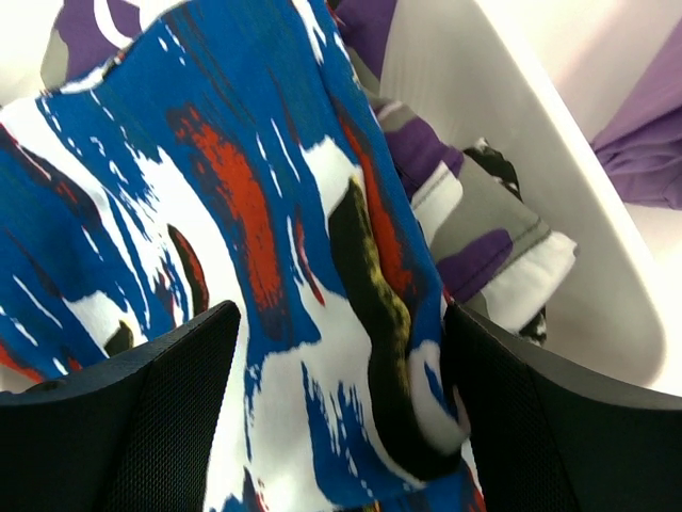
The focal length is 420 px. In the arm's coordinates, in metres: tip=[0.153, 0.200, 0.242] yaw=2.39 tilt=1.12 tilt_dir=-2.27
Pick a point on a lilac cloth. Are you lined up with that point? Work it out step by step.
Lilac cloth: at (637, 149)
Where the gripper would land if lowered vertically: (343, 307)
Error right in the image: about 0.174 m
Error up in the image: about 0.108 m
Image right, in the arm's axes = (cos(yaw), sin(yaw)) = (cos(2.39), sin(2.39)) = (-0.731, 0.683)
Image up, in the arm's axes = (-sin(yaw), cos(yaw)) = (-0.683, -0.731)
Move = error right * image right + error up * image up = 0.174 * (-0.731, 0.683) + 0.108 * (-0.683, -0.731) = (-0.201, 0.040) m
Goal = tip + move = (0.153, 0.200) + (-0.201, 0.040) = (-0.048, 0.240) m
Distance to move = sqrt((-0.201)^2 + 0.040^2) = 0.205 m
Lined up (within 0.02 m)? 0.205 >= 0.02, so no
